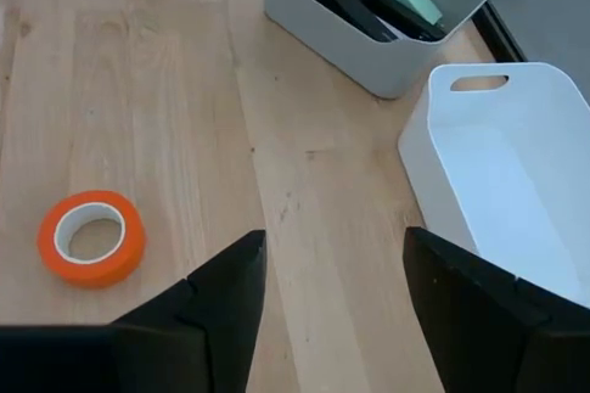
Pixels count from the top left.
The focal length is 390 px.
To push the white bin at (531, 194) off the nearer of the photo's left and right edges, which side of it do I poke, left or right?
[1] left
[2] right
1
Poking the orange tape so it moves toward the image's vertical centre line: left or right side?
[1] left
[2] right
1
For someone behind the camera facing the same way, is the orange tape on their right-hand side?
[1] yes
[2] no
2
